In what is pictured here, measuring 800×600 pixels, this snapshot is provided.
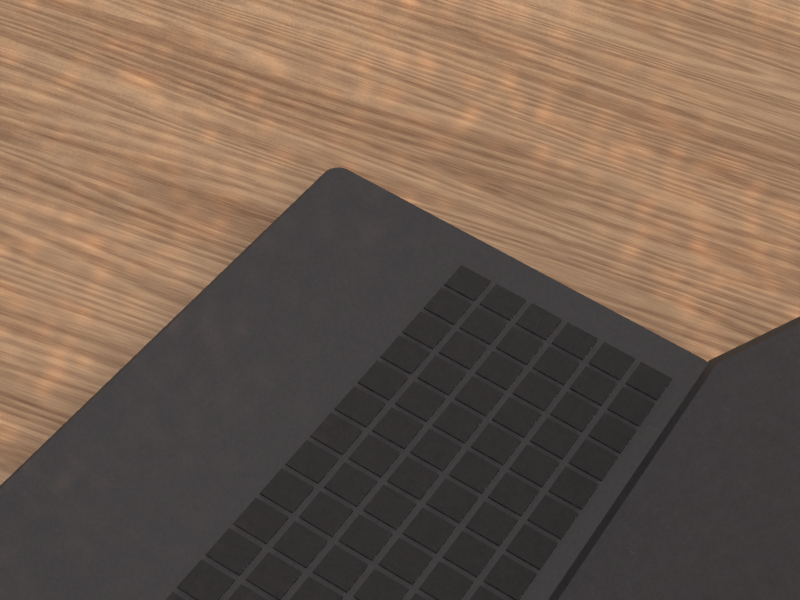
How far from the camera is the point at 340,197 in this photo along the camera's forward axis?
86.2cm

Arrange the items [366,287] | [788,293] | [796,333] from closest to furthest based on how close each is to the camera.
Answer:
1. [796,333]
2. [366,287]
3. [788,293]

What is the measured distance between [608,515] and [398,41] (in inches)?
12.95

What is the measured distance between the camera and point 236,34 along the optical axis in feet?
3.127

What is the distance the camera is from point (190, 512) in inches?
28.40

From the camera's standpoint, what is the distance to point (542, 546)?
737mm

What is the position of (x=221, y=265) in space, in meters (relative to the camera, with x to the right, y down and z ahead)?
(-0.082, -0.016, 0.835)

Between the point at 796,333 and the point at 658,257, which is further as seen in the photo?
the point at 658,257

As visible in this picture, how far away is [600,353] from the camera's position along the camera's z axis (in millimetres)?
817

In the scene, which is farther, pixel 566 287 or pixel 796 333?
pixel 566 287

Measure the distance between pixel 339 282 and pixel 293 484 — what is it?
0.120 m

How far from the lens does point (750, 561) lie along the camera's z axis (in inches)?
23.86

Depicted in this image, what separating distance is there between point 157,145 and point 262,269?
10.5cm

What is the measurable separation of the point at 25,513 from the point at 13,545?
0.016 m

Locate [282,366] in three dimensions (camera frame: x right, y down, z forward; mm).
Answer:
(-51, 29, 782)

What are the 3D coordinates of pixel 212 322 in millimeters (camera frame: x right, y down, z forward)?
(-82, 10, 794)

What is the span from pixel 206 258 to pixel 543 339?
0.160 m

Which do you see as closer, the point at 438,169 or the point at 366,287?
the point at 366,287

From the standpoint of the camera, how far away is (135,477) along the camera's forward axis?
28.70 inches

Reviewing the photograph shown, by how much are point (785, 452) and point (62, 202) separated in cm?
36.5

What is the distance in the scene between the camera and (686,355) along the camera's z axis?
2.710 feet

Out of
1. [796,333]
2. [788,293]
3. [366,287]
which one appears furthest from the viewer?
[788,293]

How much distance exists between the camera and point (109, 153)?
34.44 inches
